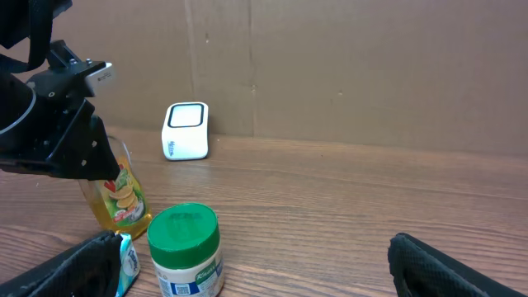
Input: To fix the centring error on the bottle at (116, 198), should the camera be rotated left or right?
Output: left
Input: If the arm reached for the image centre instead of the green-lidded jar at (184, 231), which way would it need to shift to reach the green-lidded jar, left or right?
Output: left
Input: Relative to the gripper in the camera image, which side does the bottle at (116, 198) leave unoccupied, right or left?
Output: right
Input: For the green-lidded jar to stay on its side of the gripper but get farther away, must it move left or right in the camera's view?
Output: left
